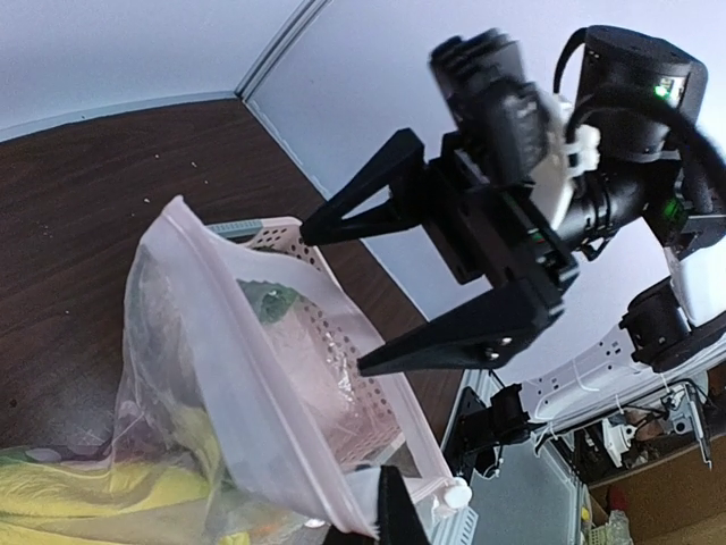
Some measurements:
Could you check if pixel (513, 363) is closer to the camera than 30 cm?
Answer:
No.
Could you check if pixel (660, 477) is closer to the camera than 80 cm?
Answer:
No.
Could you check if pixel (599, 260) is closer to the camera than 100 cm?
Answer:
Yes.
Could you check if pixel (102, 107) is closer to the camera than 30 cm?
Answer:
No.
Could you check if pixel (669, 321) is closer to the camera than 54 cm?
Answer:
Yes.
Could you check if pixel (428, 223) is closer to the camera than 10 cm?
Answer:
No.
